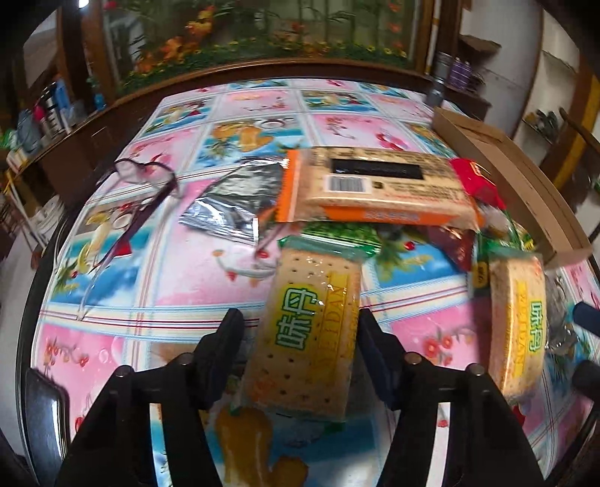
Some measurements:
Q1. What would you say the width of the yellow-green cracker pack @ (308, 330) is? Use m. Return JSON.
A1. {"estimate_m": 0.046}

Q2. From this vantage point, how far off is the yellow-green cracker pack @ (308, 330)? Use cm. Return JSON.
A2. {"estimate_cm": 10.2}

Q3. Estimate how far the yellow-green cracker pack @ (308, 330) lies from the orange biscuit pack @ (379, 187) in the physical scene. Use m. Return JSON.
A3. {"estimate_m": 0.086}

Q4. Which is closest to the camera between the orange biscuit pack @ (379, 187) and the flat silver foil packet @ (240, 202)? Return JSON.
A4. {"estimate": "orange biscuit pack"}

